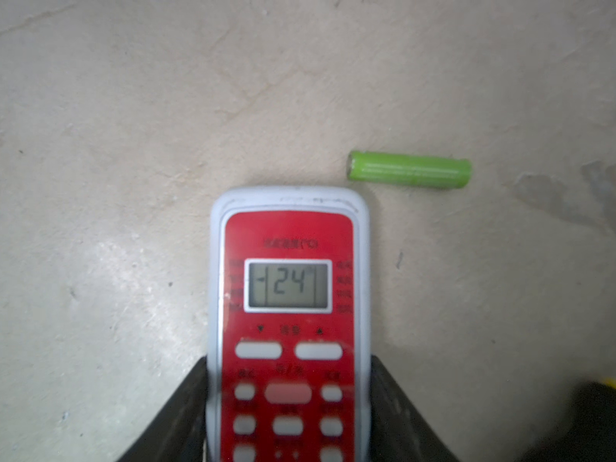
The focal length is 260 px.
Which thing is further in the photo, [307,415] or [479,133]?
[479,133]

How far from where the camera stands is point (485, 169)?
109mm

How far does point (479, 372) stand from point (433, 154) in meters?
0.08

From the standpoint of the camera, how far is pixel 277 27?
4.10 inches

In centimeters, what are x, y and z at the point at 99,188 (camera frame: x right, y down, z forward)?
(-8.2, -1.6, 9.6)

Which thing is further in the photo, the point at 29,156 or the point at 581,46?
the point at 581,46

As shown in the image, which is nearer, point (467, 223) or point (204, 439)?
point (204, 439)

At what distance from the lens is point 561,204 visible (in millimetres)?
111

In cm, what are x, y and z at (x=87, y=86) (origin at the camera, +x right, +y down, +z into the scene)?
(-8.9, -5.4, 9.7)

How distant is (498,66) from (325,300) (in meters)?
0.11

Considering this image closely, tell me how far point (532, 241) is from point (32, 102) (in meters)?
0.20

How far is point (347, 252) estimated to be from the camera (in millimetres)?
82

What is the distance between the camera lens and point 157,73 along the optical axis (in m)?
0.10

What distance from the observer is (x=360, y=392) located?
81mm

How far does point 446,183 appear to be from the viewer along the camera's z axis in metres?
0.10

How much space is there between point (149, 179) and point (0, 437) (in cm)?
10.6

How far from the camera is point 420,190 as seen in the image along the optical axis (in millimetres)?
107

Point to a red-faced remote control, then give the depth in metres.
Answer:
(288, 280), 0.079 metres
